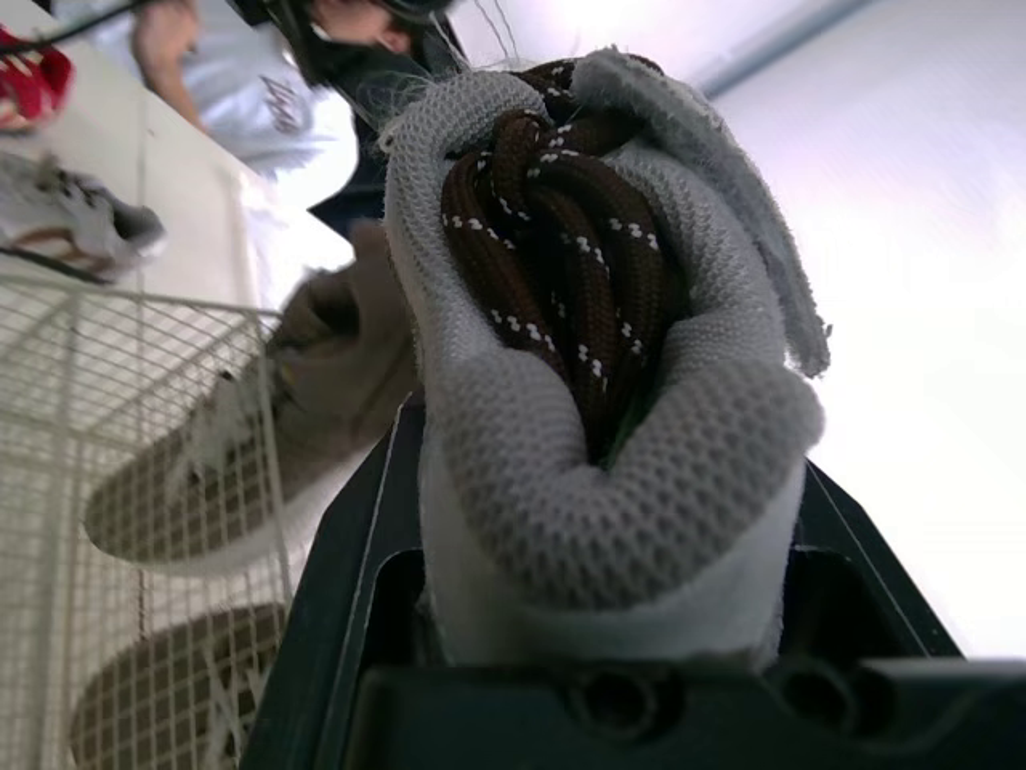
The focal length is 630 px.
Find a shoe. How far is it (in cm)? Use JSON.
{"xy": [66, 225], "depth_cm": 43.6}
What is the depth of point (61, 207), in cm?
43.5
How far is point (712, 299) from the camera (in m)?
0.06
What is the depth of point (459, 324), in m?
0.06
